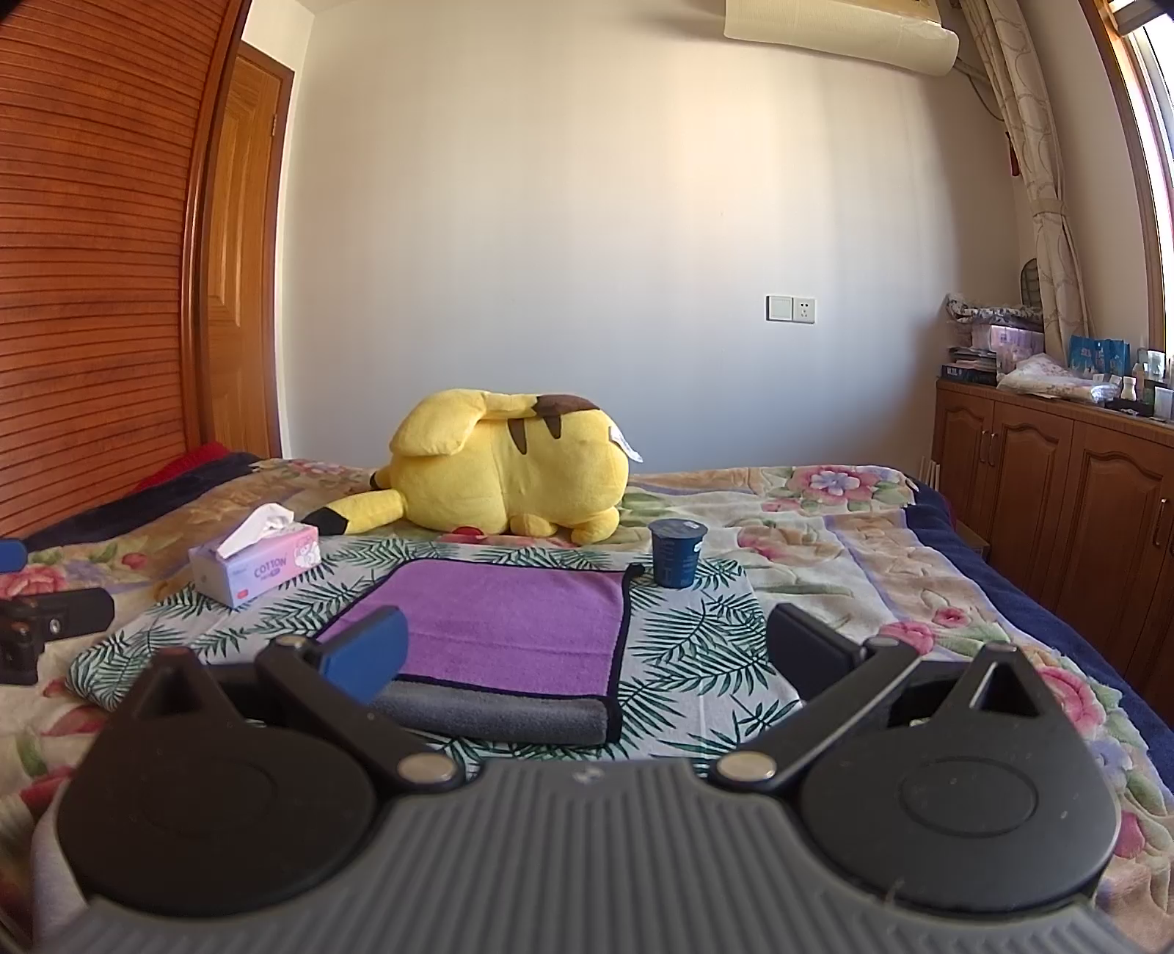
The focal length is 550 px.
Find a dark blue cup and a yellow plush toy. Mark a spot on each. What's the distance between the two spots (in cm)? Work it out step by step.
Dark blue cup: pixel (674, 538), depth ≈ 58.6 cm
Yellow plush toy: pixel (532, 465), depth ≈ 80.4 cm
Difference across the image ≈ 19.8 cm
Depth difference = 80.4 − 58.6 = 21.8 cm
Distance = √(difference across the image² + depth difference²) = √(19.8² + 21.8²) = 29.4 cm
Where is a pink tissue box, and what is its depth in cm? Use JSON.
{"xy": [271, 561], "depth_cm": 53.9}
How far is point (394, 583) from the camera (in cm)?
58.1
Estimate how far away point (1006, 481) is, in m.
1.200
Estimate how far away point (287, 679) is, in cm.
7.2
